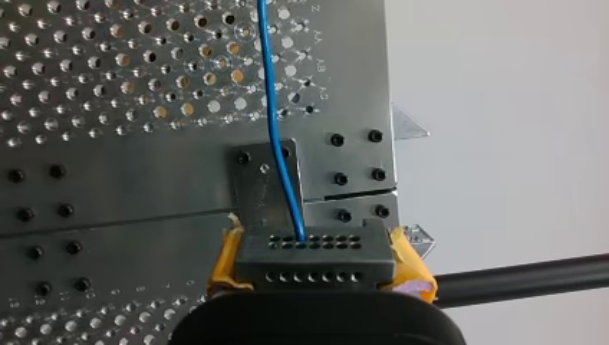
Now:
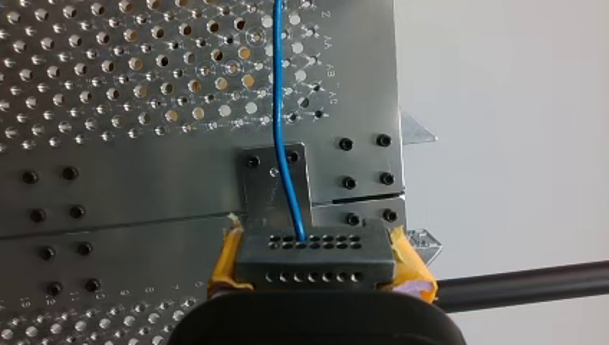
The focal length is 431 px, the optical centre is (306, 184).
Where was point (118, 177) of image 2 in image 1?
[106, 175]
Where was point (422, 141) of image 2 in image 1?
[414, 137]
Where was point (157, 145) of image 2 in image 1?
[146, 143]
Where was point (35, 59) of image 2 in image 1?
[19, 55]
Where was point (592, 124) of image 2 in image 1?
[584, 118]
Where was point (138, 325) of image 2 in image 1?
[129, 324]
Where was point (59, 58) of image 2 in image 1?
[44, 54]
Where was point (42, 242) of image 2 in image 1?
[30, 241]
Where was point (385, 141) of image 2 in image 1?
[377, 137]
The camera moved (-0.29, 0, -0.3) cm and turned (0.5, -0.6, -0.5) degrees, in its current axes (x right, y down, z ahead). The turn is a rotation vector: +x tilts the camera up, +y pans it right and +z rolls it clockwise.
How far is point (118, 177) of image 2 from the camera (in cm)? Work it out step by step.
Match in image 1: (106, 175)
Lens distortion: small
Without the rotation = (106, 175) rotated by (-0.5, 0.6, 0.5) degrees = (112, 177)
Shift in x = 112 - 118 = -6 px, too small to triangulate
Depth ≈ 33.3 cm
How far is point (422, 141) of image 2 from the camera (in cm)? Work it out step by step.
Match in image 1: (414, 137)
Lens distortion: small
Without the rotation = (414, 137) rotated by (-0.5, 0.6, 0.5) degrees = (419, 142)
Shift in x = 419 - 422 = -3 px, too small to triangulate
Depth ≈ 35.5 cm
